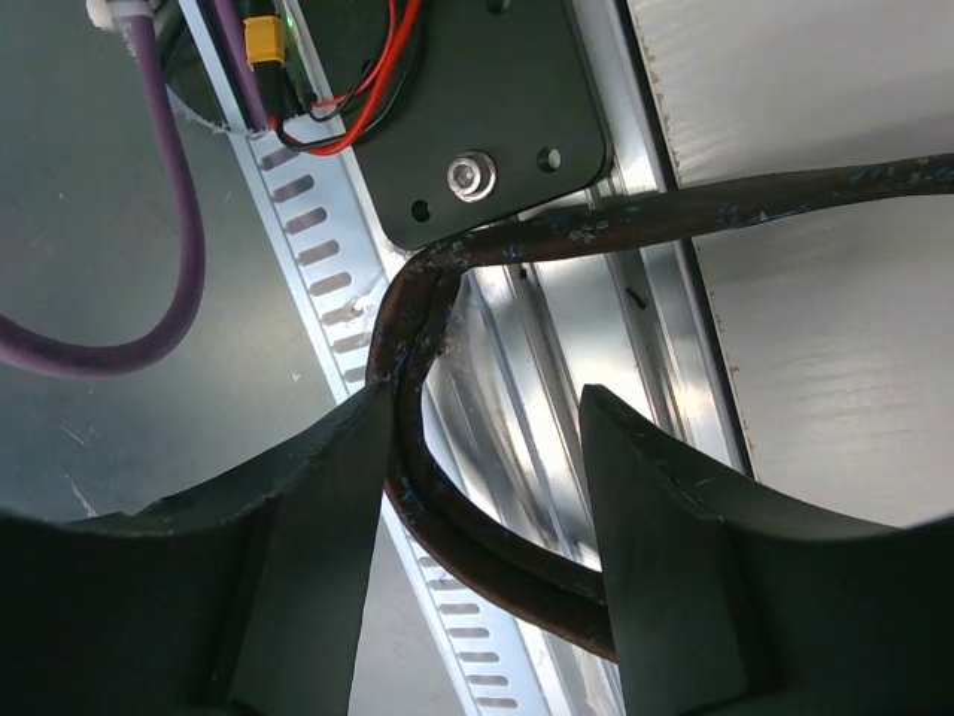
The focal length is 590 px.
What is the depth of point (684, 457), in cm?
9.8
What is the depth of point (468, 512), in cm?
18.0
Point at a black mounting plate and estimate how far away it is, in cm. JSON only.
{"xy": [501, 88], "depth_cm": 16.0}
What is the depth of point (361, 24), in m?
0.170
